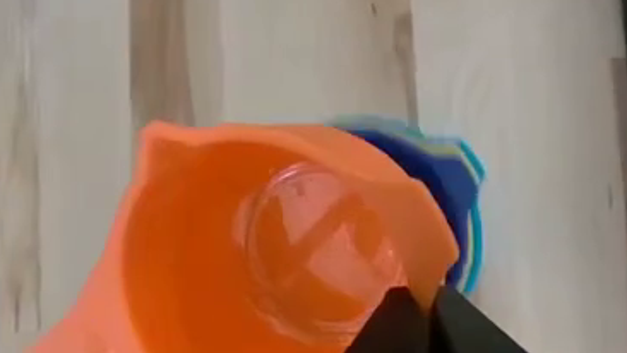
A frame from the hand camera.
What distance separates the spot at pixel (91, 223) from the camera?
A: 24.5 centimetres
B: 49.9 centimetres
A
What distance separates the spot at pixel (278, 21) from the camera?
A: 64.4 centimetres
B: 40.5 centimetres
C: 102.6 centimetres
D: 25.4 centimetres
D
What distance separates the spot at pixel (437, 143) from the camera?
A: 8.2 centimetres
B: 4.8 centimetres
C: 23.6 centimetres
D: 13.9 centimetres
C
